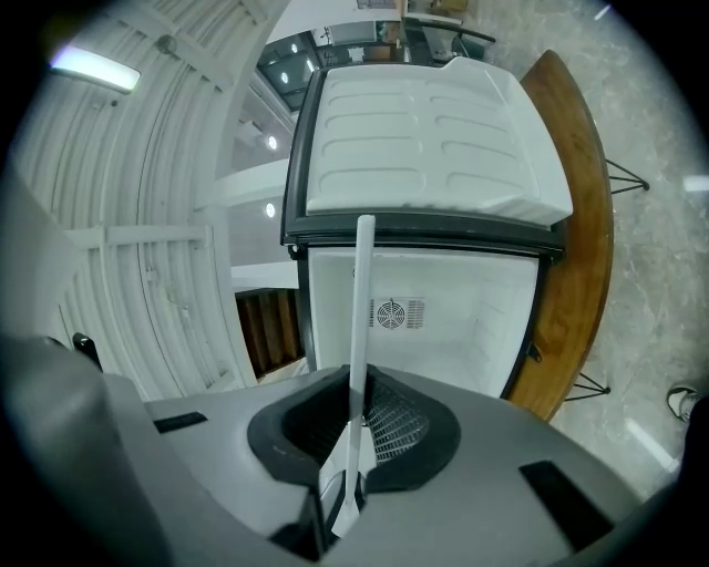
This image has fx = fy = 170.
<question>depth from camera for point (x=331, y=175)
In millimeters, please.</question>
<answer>202 mm</answer>
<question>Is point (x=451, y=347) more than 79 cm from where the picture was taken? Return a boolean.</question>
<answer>false</answer>
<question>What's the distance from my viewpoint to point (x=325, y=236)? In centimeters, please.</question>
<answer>20.2 cm</answer>
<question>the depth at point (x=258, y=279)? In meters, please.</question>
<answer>1.532 m</answer>
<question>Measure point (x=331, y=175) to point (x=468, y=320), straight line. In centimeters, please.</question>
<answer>50.2 cm</answer>
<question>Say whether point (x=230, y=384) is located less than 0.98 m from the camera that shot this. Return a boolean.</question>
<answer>false</answer>
